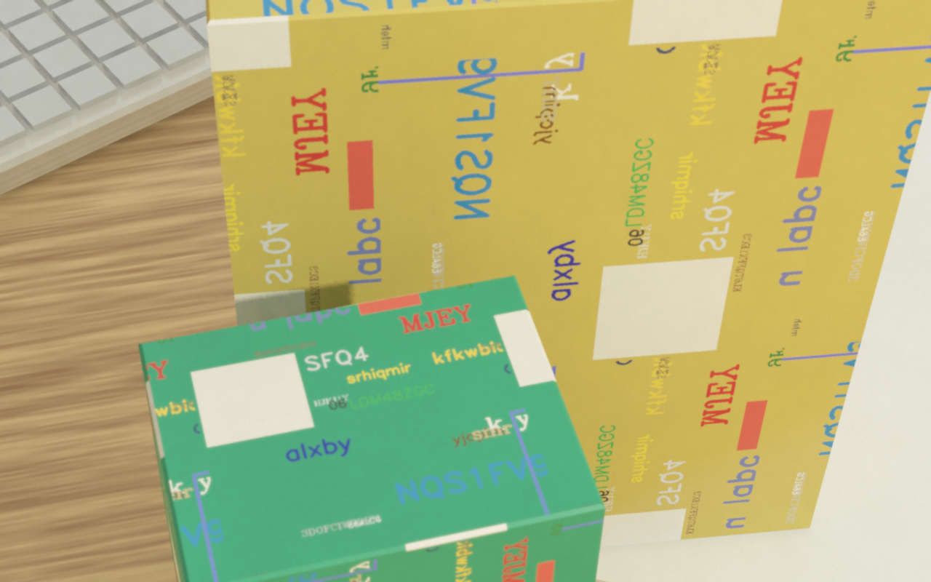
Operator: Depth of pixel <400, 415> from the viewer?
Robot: 39.3 cm
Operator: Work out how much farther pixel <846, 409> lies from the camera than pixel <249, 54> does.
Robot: 20.2 cm
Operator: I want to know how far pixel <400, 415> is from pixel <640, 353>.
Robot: 13.0 cm
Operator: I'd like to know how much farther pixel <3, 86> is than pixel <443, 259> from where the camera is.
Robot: 21.9 cm
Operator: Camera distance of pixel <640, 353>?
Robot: 50.7 cm
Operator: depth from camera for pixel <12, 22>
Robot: 71.4 cm
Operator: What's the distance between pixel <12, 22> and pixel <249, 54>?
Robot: 33.0 cm
